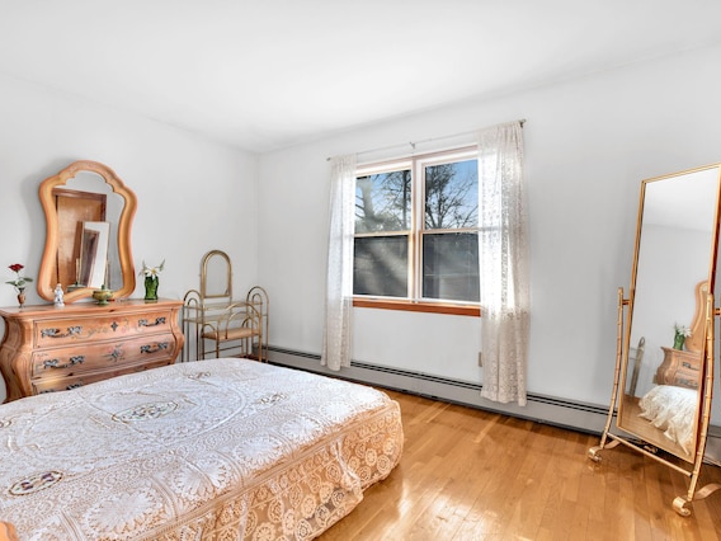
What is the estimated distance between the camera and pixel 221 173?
425 centimetres

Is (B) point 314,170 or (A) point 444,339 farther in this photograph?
(B) point 314,170

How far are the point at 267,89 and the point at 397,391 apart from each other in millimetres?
2843

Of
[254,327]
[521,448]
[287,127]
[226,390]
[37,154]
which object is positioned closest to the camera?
[226,390]

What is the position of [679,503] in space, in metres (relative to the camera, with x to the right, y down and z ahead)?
(1.52, 1.11, 1.74)

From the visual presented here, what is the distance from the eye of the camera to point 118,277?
11.1 feet

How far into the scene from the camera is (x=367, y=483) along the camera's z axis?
189 centimetres

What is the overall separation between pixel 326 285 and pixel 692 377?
288 cm

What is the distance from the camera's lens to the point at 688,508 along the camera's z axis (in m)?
1.75

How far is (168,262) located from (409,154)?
2.59 metres

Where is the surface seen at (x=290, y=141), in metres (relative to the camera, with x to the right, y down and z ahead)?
(-0.78, -1.43, 4.18)

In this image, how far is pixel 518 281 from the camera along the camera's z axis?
2819 mm

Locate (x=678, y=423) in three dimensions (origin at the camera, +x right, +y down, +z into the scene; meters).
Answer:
(1.73, 0.83, 1.99)

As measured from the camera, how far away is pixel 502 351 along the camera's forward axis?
285 centimetres

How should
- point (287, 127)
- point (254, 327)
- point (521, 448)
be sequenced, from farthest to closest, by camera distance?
point (254, 327) > point (287, 127) > point (521, 448)

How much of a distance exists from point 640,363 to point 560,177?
1.37 meters

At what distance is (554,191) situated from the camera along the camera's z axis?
274 centimetres

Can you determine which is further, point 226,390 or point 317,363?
point 317,363

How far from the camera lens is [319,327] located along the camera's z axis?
408cm

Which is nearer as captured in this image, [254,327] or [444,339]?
[444,339]

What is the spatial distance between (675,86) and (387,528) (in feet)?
10.1

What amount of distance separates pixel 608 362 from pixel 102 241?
4108 mm

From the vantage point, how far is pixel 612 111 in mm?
2542
